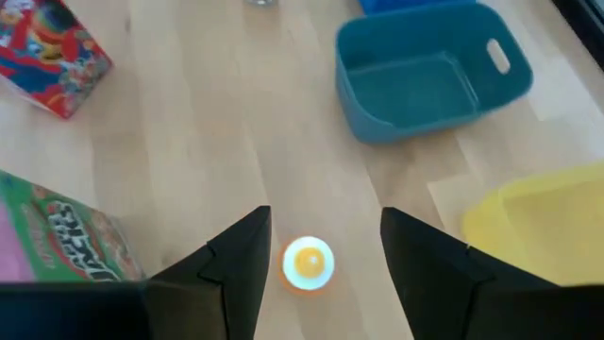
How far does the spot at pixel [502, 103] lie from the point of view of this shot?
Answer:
around 26.5 cm
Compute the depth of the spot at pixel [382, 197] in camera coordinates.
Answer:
around 27.2 cm
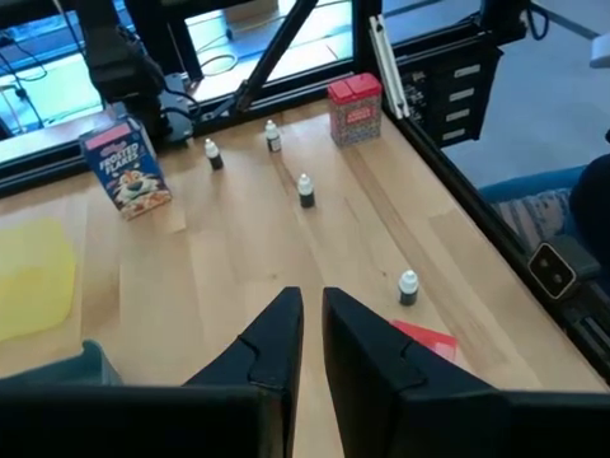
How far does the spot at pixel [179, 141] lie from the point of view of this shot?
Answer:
around 63.6 cm
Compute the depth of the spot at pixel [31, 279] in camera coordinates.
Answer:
around 50.7 cm
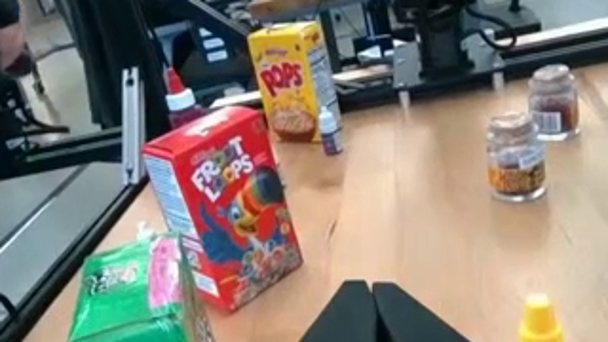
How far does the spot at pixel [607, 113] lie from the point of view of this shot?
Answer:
around 56.5 cm
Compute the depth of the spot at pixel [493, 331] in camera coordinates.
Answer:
around 33.8 cm
